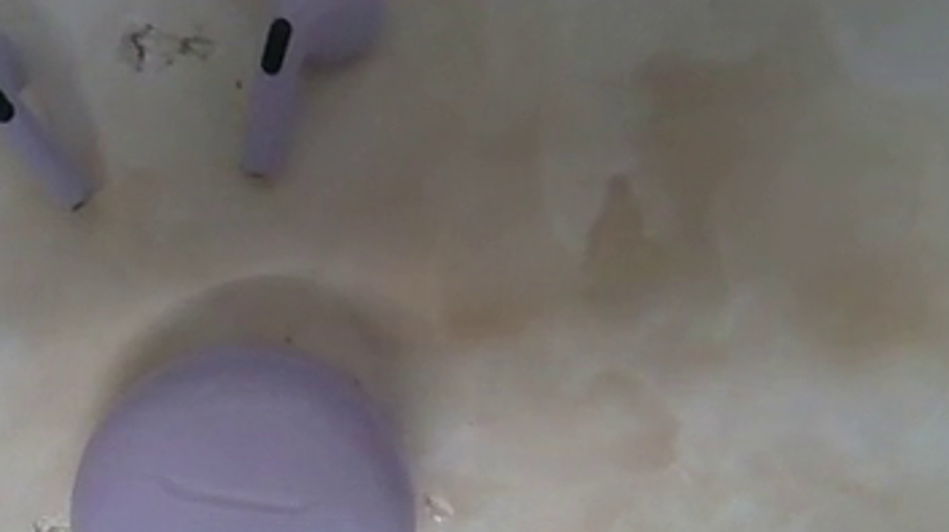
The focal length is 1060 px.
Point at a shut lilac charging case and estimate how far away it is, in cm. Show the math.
Position in the image: (245, 517)
Edge pixels: (71, 517), (415, 517)
Size in the image = 415 − 71 = 344 px
Actual size ≈ 5.0 cm
Distance = focal length × actual size / size in the image = 1060 × 5.0 / 344 = 15.4 cm
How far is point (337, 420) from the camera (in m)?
0.15
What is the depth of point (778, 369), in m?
0.16
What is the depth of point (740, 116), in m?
0.16
